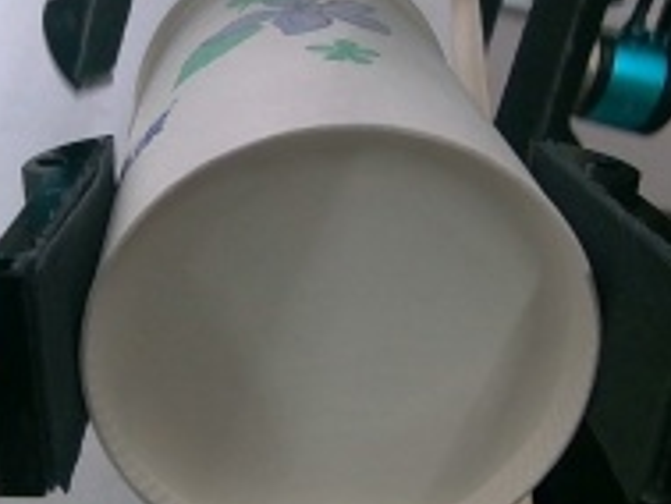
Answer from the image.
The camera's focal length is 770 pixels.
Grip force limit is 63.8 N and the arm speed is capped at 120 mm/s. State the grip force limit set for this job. The grip force limit is 63.8 N.
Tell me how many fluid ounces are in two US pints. Two US pints equal 32 US fluid ounces.
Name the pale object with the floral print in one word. Cup
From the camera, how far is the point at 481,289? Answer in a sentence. The camera's distance to the point at 481,289 comes out to 83mm.
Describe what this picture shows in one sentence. A white paper cup with purple and green flowers sits between two dark gripper jaws, with its round end facing the camera.
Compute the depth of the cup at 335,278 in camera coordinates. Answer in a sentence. Looking through the camera, the cup at 335,278 is about 80mm away.
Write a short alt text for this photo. Floral paper cup between dark gripper jaws
